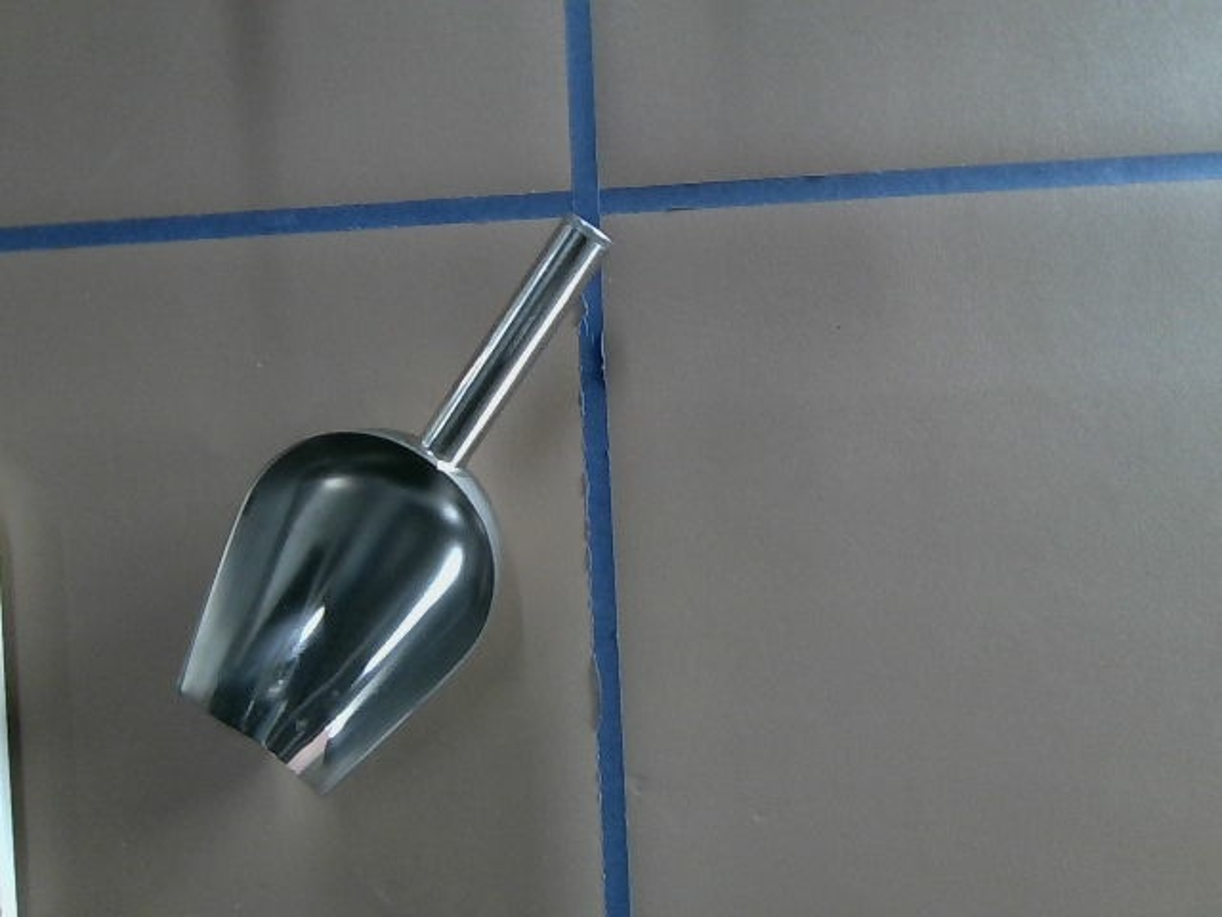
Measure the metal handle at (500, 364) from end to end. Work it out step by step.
Real span ≈ 9.4 cm
Endpoints: (438, 457), (593, 225)
Span in the image = sqrt((593 - 438)^2 + (457 - 225)^2) = 279 px
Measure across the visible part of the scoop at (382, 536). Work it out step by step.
Real span ≈ 22.6 cm
Endpoints: (244, 733), (598, 232)
Span in the image = sqrt((598 - 244)^2 + (733 - 232)^2) = 613 px
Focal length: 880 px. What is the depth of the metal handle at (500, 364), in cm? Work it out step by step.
Depth = focal length * real span / span in the image = 880 * 9.4 / 279 = 29.6 cm
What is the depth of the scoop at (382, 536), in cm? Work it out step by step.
Depth = focal length * real span / span in the image = 880 * 22.6 / 613 = 32.4 cm
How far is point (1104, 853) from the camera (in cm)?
34.2
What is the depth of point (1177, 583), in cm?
33.9
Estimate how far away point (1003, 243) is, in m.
0.339
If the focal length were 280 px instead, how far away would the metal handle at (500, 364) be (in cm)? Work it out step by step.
Depth = focal length * real span / span in the image = 280 * 9.4 / 279 = 9.4 cm
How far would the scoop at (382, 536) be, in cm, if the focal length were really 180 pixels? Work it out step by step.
Depth = focal length * real span / span in the image = 180 * 22.6 / 613 = 6.6 cm
